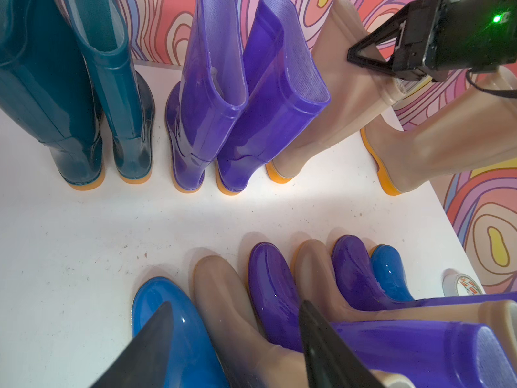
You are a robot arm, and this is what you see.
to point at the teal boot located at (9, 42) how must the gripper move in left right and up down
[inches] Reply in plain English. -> 5.8 inches to the left and 4.1 inches up should do it.
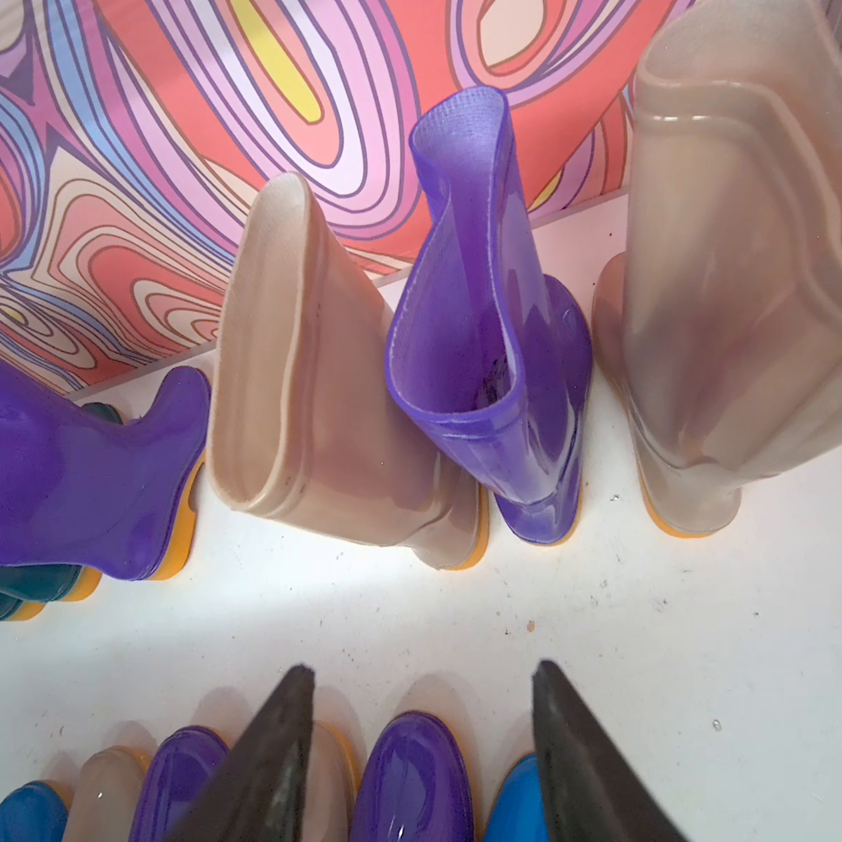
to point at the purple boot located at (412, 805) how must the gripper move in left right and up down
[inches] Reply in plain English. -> 0.3 inches to the left and 9.9 inches down should do it.
